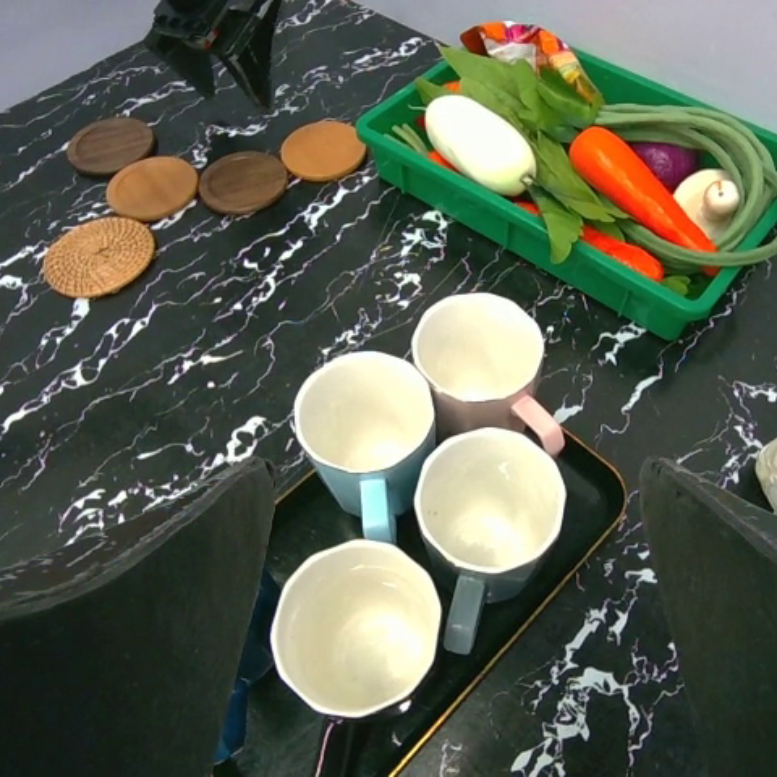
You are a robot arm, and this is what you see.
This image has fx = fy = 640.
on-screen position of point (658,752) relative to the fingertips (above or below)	below
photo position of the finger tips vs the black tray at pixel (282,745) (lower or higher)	higher
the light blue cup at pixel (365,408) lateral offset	left by 6.1 cm
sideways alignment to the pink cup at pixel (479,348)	right by 1.2 cm
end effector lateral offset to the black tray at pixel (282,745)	left by 10.9 cm
